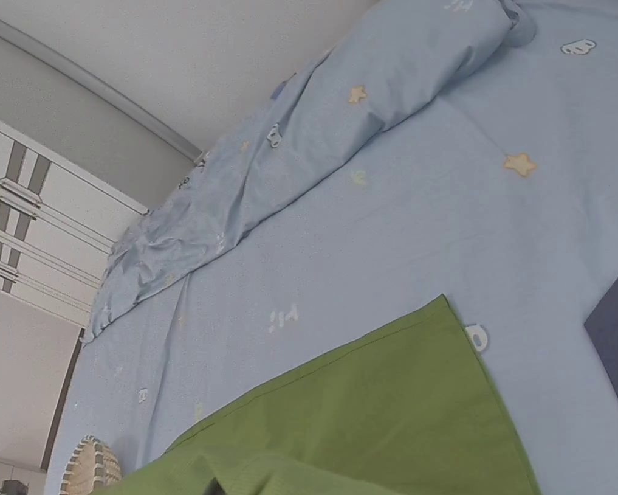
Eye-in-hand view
3D dist pixel (37, 183) to pixel (219, 106): 92.4 centimeters
pixel (307, 167) camera range: 54.3 centimeters
estimated 3D distance, pixel (3, 214) to pixel (307, 167): 164.9 centimeters
